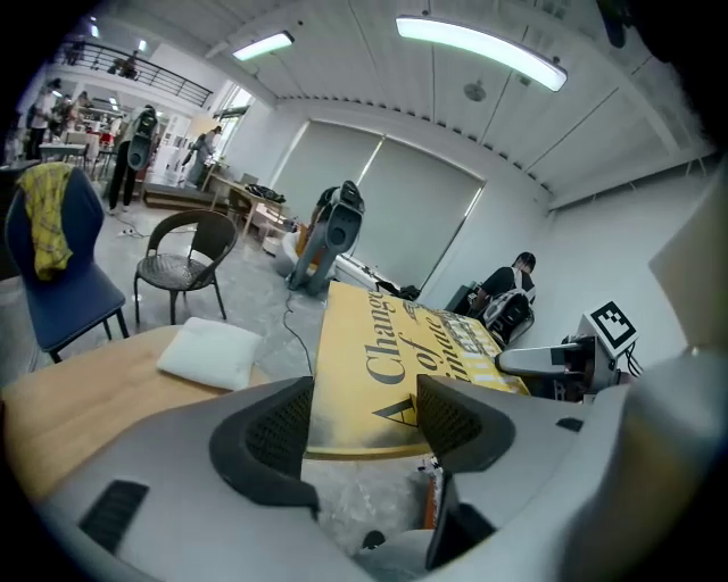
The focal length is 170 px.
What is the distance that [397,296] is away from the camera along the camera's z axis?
8.152 feet

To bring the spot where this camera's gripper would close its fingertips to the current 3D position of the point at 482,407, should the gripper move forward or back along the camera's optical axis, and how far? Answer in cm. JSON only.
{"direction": "back", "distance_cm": 6.2}

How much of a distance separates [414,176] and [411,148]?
1.701ft

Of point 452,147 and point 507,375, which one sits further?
point 452,147

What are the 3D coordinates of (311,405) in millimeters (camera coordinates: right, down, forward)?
(-28, 58, 79)

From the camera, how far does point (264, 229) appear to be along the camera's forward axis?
8.307 feet

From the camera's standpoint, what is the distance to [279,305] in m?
1.552

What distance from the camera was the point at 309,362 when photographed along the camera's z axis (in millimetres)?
1176

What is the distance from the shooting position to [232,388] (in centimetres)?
33.9

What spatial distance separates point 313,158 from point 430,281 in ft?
10.031

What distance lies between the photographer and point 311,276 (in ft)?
6.725

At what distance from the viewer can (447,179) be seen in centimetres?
210.1

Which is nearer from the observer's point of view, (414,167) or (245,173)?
(414,167)

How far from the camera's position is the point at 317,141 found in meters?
2.586

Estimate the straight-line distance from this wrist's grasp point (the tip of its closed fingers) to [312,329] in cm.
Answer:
150.9

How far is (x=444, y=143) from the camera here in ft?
6.273

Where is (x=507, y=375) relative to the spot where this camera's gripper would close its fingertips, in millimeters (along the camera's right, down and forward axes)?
(153, 38, 39)

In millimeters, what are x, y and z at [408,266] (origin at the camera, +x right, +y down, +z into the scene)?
(672, -416, 2511)

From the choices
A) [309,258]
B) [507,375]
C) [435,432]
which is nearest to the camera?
[435,432]

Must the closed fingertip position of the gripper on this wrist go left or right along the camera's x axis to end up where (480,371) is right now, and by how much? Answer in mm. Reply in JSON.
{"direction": "right", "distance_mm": 107}

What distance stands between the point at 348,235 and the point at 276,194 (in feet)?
6.305

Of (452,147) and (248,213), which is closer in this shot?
(452,147)

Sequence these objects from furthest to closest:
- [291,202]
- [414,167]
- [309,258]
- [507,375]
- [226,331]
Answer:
[291,202], [414,167], [309,258], [226,331], [507,375]

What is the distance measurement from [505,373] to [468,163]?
2926 millimetres

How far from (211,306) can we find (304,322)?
795 millimetres

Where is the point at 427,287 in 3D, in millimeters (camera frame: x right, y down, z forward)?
(893, -102, 2352)

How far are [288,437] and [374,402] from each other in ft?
0.160
